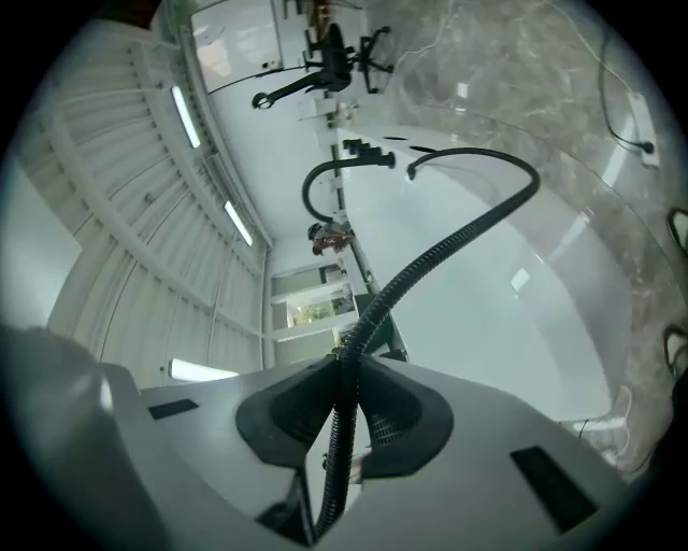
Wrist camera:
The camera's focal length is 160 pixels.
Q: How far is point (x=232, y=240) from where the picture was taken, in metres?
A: Close to 2.93 meters.
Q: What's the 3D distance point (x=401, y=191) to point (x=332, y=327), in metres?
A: Just about 3.34 meters.
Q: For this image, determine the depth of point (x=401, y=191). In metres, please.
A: Estimated at 0.45 meters.
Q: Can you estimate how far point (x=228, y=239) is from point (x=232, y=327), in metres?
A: It comes to 1.83 meters.
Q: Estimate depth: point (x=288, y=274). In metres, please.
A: It's 4.44 meters away.
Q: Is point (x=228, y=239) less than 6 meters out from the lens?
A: Yes.
